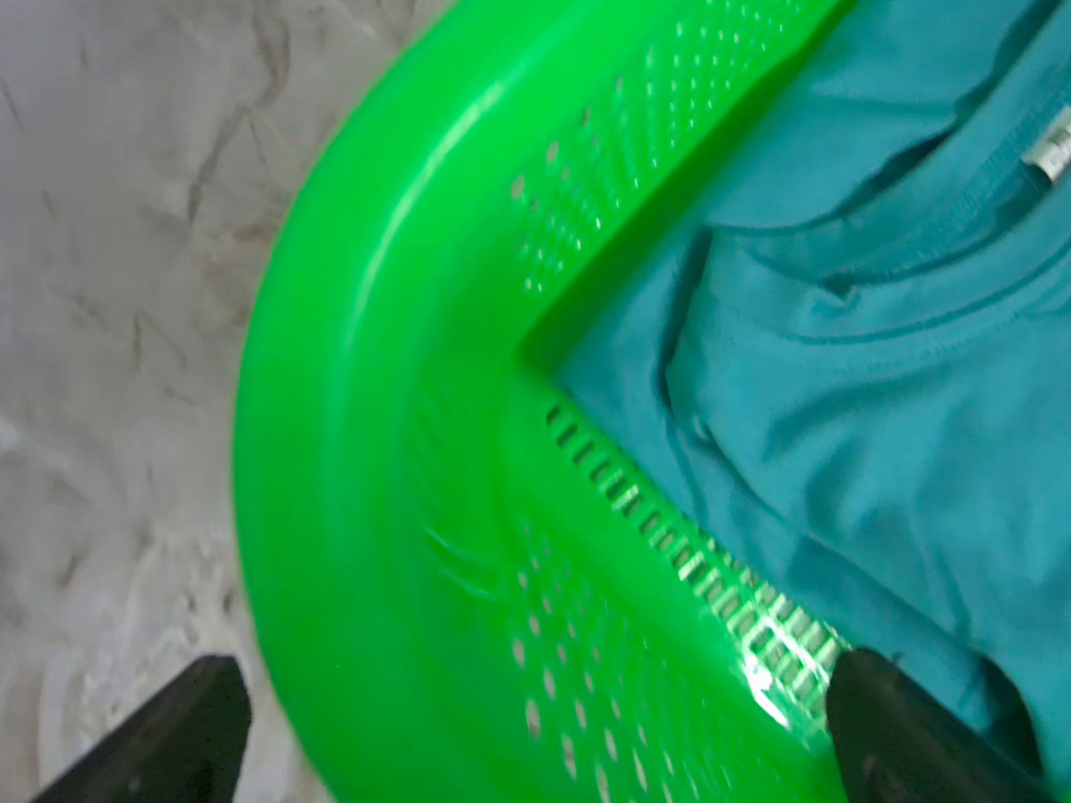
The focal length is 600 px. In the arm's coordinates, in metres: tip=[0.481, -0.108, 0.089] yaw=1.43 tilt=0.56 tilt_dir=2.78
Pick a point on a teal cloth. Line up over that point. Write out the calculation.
Teal cloth: at (975, 389)
Going straight down, the gripper lands at: (510, 553)
Offset right in the picture ≈ 0.118 m
Offset up in the picture ≈ 0.042 m
Picture right, in the arm's axes = (cos(yaw), sin(yaw)) = (cos(1.43), sin(1.43)) = (0.140, 0.990)
Picture up, in the arm's axes = (-sin(yaw), cos(yaw)) = (-0.990, 0.140)
Move = offset right × picture right + offset up × picture up = 0.118 × (0.140, 0.990) + 0.042 × (-0.990, 0.140) = (-0.025, 0.123) m
Goal = tip + move = (0.481, -0.108) + (-0.025, 0.123) = (0.456, 0.015) m
Distance to move = √((-0.025)² + 0.123²) = 0.126 m
Lined up already (within 0.02 m)? 0.126 ≥ 0.02, so no
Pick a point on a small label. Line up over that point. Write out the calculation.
Small label: at (1064, 137)
Going straight down, the gripper lands at: (510, 553)
Offset right in the picture ≈ 0.143 m
Offset up in the picture ≈ 0.103 m
Picture right, in the arm's axes = (cos(yaw), sin(yaw)) = (cos(1.43), sin(1.43)) = (0.140, 0.990)
Picture up, in the arm's axes = (-sin(yaw), cos(yaw)) = (-0.990, 0.140)
Move = offset right × picture right + offset up × picture up = 0.143 × (0.140, 0.990) + 0.103 × (-0.990, 0.140) = (-0.082, 0.156) m
Goal = tip + move = (0.481, -0.108) + (-0.082, 0.156) = (0.399, 0.048) m
Distance to move = √((-0.082)² + 0.156²) = 0.176 m
Lined up already (within 0.02 m)? 0.176 ≥ 0.02, so no
